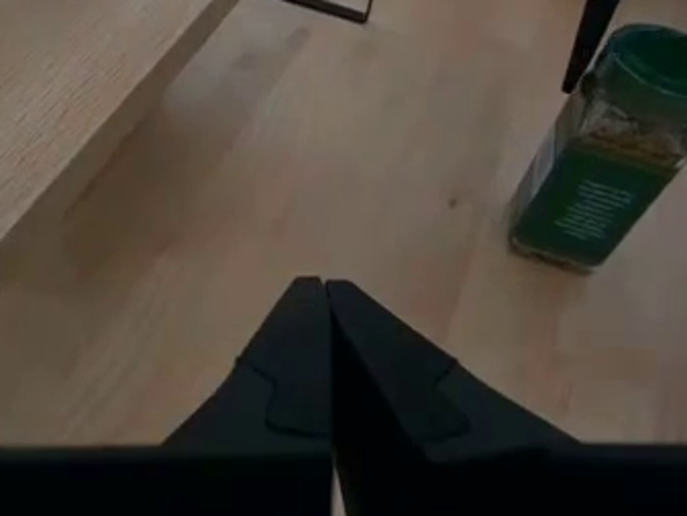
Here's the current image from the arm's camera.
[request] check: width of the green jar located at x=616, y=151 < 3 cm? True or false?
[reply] false
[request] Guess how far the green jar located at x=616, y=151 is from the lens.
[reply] 26.1 cm
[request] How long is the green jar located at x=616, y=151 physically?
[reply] 11.5 cm
